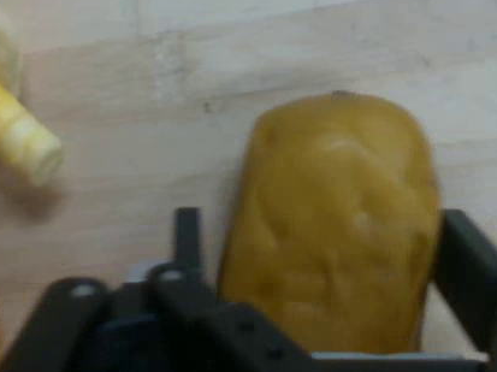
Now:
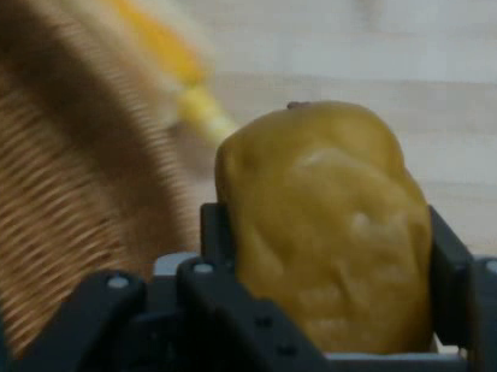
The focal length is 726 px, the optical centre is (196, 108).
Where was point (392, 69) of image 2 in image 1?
out of view
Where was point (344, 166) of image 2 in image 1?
moved
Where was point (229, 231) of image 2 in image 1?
moved
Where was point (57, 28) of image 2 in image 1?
out of view
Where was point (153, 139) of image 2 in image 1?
out of view
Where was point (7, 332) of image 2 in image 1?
out of view
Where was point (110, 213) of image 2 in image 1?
out of view
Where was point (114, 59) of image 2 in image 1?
out of view
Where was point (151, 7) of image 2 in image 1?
out of view
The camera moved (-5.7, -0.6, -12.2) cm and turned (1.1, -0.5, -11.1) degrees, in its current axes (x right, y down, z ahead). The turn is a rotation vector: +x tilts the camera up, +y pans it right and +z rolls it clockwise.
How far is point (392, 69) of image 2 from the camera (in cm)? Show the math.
Same point in image 1: out of view, so can't triangulate
Estimated depth: about 35.3 cm
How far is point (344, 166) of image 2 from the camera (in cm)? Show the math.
Same point in image 1: it moved, so can't triangulate
Estimated depth: about 15.5 cm
